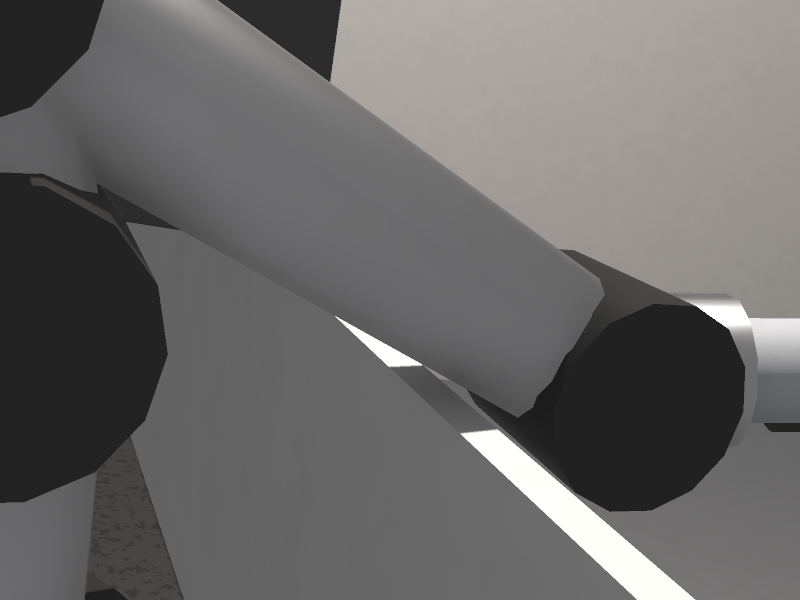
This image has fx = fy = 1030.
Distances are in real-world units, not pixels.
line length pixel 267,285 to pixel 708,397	13.0 inches
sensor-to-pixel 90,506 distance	14.9 inches
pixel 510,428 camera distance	20.4 inches
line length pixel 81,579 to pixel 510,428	8.8 inches
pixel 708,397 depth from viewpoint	18.9 inches
